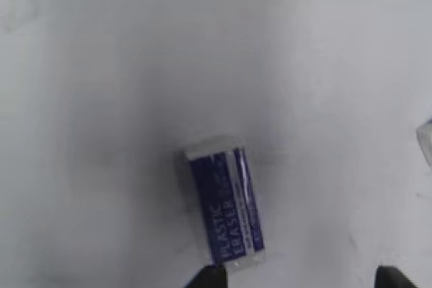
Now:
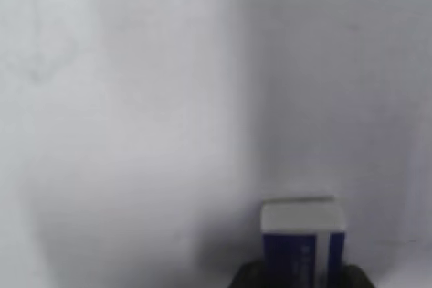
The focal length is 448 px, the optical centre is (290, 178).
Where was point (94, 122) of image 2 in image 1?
[50, 53]
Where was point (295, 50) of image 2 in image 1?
[194, 6]
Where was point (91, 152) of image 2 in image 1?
[46, 77]
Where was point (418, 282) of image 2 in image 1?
[294, 191]
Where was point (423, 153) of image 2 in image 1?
[284, 83]
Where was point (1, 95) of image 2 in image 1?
out of view
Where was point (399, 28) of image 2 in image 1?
out of view
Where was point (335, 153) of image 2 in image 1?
[226, 82]
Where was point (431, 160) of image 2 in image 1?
[290, 89]
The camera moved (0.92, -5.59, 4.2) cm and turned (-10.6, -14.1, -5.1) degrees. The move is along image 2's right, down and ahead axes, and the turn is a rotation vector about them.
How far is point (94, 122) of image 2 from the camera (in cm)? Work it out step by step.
Match in image 1: (50, 53)
Lens distortion: small
With the camera's turn undone = (50, 53) rotated by (10.6, 14.1, 5.1) degrees = (181, -42)
Disparity in y = -42 − 122 = -164 px
Pixels from centre = -42 − 178 = -220 px
Depth = (focal length × move down − pixels from centre × move ahead) / disparity = (448 × (-5.59) − (-220) × 4.2) / (-164) = (-2504.32 − (-924)) / (-164) = -1580.32 / (-164) = 9.6 cm
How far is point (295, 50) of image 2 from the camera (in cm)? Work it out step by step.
Match in image 1: (194, 6)
Lens distortion: small
With the camera's turn undone = (194, 6) rotated by (10.6, 14.1, 5.1) degrees = (323, -97)
Disparity in y = -97 − 50 = -147 px
Pixels from centre = -97 − 178 = -275 px
Depth = (focal length × move down − pixels from centre × move ahead) / disparity = (448 × (-5.59) − (-275) × 4.2) / (-147) = (-2504.32 − (-1155)) / (-147) = -1349.32 / (-147) = 9.2 cm
